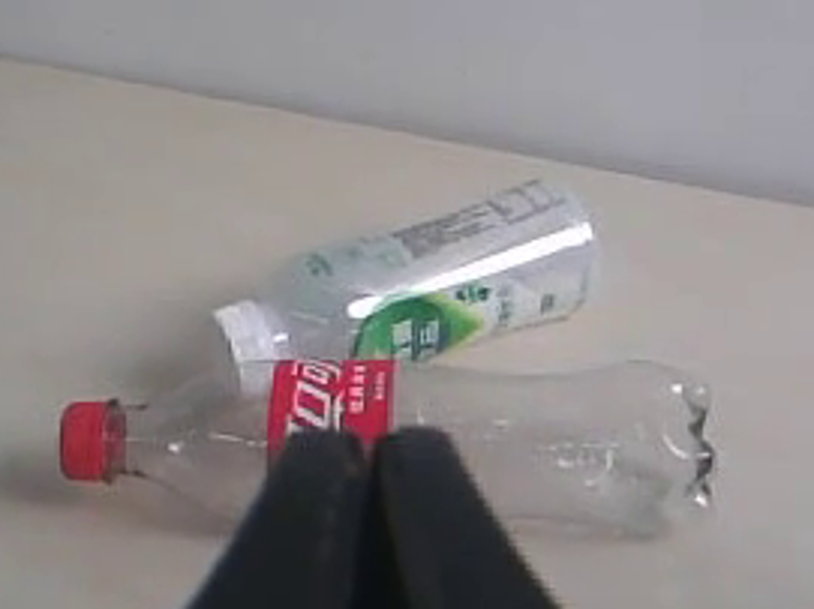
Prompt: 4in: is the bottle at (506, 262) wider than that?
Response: no

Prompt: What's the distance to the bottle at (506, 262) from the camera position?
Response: 0.641m

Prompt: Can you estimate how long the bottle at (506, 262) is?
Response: 0.170m

